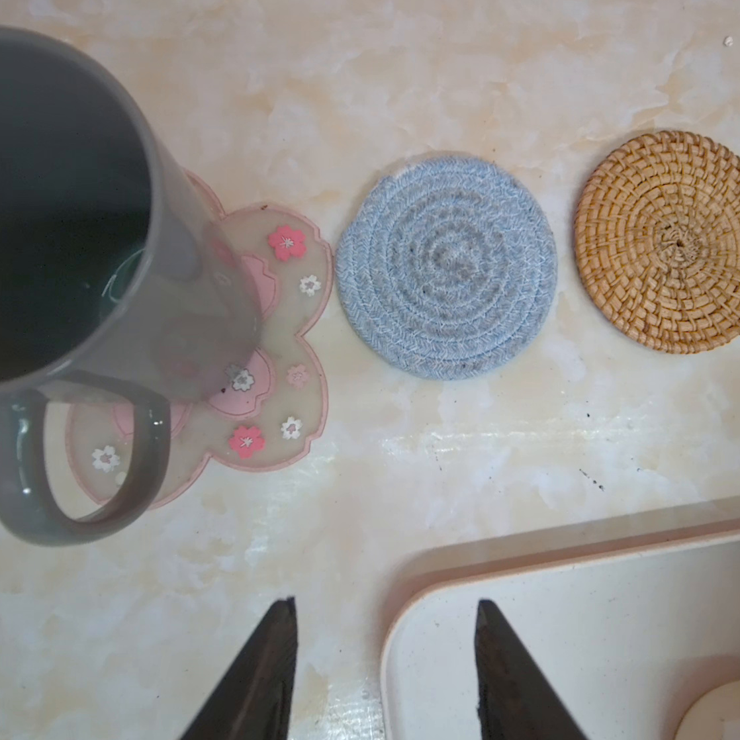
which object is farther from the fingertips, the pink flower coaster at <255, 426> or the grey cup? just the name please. The grey cup
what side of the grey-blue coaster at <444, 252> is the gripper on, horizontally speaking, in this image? Left
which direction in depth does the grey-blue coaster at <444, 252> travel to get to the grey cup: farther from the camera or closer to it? Closer
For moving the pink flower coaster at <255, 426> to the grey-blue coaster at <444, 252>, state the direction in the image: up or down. Up
